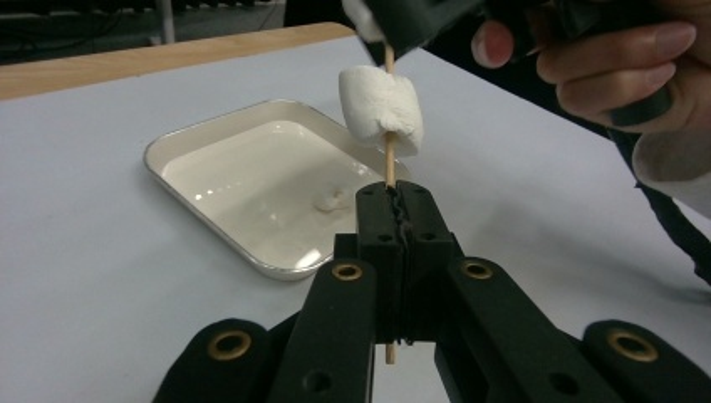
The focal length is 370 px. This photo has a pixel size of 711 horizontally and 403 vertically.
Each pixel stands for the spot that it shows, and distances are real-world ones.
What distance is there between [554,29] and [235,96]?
27.4 cm

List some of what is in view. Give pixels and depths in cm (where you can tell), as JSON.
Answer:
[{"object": "small whitish scrap", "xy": [334, 198], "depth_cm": 27.2}, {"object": "white marshmallow", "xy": [381, 108]}, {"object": "thin wooden skewer", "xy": [389, 167]}]

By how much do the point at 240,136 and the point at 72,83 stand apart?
0.614ft

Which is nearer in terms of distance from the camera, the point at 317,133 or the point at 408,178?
the point at 408,178

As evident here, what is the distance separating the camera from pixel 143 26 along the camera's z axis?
1781 mm

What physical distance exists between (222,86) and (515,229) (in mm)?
303

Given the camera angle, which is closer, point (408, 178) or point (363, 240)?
point (363, 240)

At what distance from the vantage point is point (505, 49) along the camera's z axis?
0.597 ft

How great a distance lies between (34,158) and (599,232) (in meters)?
0.440

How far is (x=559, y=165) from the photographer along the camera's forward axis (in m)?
0.395

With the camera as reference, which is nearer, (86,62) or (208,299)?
(208,299)

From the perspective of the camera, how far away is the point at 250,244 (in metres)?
0.225

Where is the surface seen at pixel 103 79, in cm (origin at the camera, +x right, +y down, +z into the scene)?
(-25.0, -12.1, 35.8)

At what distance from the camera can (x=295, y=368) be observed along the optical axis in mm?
50

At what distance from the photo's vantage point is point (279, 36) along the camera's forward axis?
1.732 ft

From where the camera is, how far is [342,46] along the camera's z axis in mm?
509

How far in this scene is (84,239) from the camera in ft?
0.672

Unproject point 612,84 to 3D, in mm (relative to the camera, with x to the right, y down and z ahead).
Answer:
(118, -54, 166)
